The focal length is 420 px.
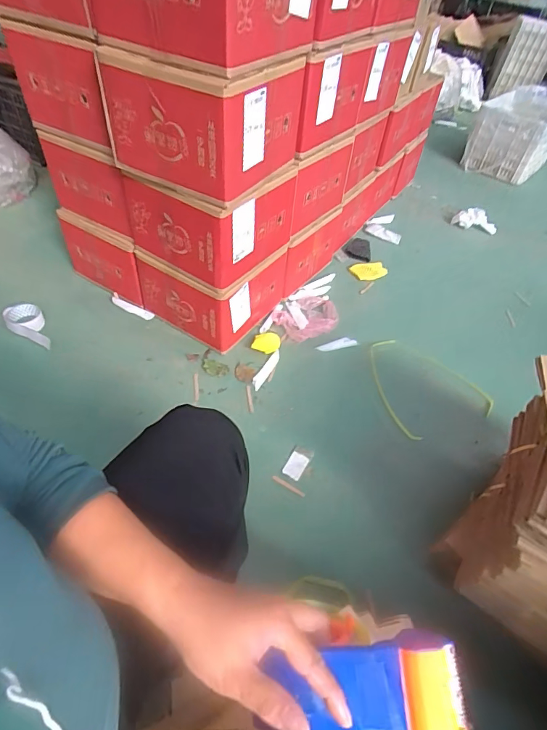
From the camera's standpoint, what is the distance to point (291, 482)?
922 millimetres

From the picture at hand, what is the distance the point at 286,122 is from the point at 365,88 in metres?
0.344

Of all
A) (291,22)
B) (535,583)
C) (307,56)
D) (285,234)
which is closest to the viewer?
(535,583)

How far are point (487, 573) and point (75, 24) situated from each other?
120.3 cm

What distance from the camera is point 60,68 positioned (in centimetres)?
90.4

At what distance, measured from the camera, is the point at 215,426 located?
1.682 ft

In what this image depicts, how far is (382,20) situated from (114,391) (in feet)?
3.555

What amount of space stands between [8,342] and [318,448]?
917 millimetres

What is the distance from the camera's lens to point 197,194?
84.6 cm

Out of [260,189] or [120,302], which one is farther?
[120,302]

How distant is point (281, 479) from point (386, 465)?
0.812 feet

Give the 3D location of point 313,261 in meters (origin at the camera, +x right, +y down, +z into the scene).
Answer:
(0.123, -0.321, 1.315)

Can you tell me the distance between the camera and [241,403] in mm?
1051

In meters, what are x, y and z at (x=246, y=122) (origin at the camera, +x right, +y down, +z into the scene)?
(-0.049, -0.437, 0.764)

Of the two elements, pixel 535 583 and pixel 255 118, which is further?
pixel 255 118

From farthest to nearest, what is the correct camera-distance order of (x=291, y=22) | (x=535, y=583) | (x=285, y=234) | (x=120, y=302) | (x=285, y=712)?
(x=120, y=302)
(x=285, y=234)
(x=291, y=22)
(x=535, y=583)
(x=285, y=712)

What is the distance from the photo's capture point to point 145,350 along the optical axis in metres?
1.148

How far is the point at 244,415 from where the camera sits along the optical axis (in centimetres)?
102.5

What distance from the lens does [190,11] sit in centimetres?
70.2

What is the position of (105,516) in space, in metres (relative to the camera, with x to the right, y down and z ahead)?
(-0.136, 0.122, 0.342)

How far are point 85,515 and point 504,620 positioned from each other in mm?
668

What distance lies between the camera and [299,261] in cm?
123.9

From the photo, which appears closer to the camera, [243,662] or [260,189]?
[243,662]
